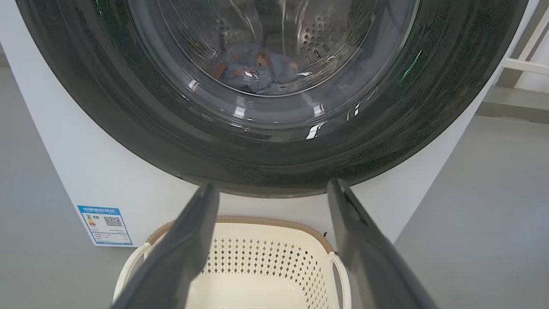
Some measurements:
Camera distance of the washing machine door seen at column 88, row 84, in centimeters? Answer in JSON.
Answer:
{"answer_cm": 30.2}
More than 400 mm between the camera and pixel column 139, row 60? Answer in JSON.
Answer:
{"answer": false}
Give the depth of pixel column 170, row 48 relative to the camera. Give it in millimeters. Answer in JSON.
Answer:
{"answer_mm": 327}
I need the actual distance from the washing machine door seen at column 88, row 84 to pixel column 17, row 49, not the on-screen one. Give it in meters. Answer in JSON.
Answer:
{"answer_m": 0.095}
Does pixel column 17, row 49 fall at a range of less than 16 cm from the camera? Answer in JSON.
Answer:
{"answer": false}
